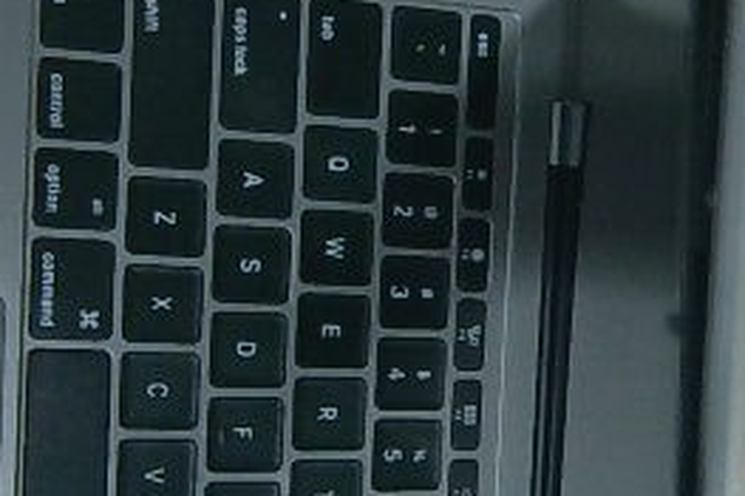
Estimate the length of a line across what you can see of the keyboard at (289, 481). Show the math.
Physical span ≈ 10.3 cm
Opposite edges: (21, 468), (479, 491)
Span in pixels = √((479 − 21)² + (491 − 468)²) = 459 px
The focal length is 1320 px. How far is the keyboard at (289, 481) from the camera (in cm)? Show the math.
Depth = focal length × physical span / span in pixels = 1320 × 10.3 / 459 = 29.6 cm
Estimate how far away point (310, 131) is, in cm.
30.1
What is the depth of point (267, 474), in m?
0.30
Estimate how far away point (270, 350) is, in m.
0.30
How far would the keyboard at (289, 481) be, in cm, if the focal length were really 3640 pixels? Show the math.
Depth = focal length × physical span / span in pixels = 3640 × 10.3 / 459 = 81.7 cm
